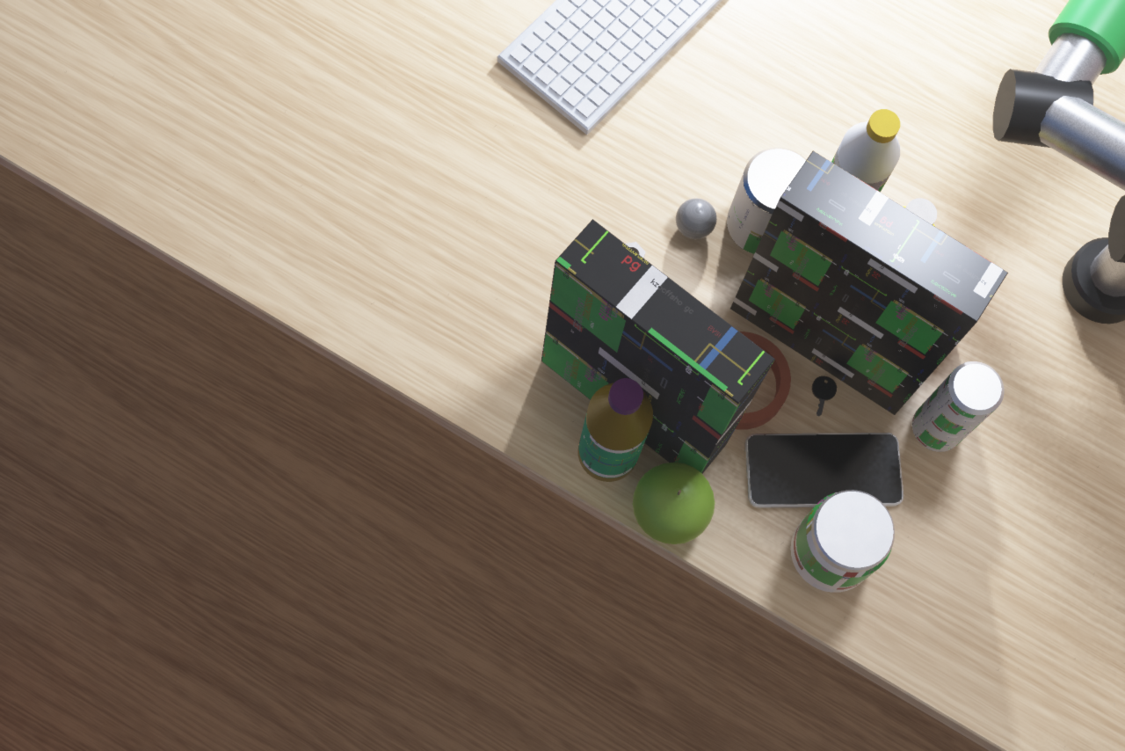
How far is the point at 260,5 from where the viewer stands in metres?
1.69

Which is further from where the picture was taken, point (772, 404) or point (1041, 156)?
point (1041, 156)

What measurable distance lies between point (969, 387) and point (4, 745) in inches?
58.96

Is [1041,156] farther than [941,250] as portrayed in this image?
Yes

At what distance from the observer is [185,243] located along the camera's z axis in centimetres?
159.4

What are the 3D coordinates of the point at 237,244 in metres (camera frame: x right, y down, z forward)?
(-0.334, -0.134, 1.597)

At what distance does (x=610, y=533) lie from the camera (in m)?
2.37

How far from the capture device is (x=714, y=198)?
164.5 cm

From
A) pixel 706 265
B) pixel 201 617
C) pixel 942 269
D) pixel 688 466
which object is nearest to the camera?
pixel 942 269

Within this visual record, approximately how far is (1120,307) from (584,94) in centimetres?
59.9

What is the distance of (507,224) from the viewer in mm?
1621

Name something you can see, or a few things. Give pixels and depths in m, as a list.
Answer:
- key [823, 391]: 1.580 m
- box [862, 284]: 1.390 m

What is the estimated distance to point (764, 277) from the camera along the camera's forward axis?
4.912 ft

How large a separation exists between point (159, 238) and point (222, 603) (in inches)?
33.79

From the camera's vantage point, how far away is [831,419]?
157.4 cm

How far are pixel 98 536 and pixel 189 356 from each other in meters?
0.31

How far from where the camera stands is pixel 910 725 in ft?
7.55

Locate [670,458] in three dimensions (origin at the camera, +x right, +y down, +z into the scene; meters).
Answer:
(0.106, 0.082, 1.536)
